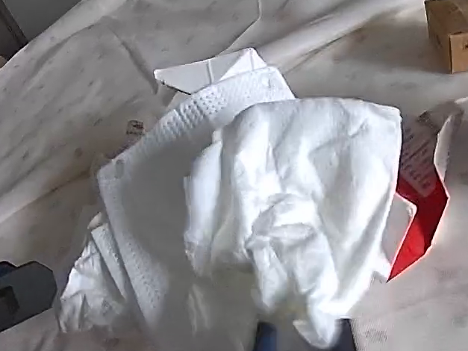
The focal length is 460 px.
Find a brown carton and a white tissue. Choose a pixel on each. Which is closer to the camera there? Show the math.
Brown carton: pixel (462, 28), depth: about 21.6 cm
White tissue: pixel (292, 190), depth: about 12.9 cm
Comparison: 12.9 < 21.6
Closer: white tissue
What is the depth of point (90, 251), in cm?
16.2
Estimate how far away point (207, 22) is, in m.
0.35
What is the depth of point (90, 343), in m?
0.19
